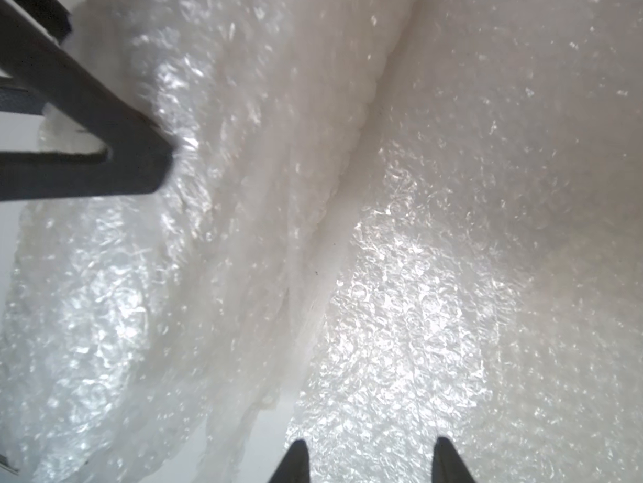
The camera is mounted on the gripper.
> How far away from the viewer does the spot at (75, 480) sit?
0.137 metres, roughly.
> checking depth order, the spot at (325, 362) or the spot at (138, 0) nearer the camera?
the spot at (138, 0)
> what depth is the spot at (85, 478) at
About 0.138 metres.
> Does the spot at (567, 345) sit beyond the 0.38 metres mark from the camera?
No
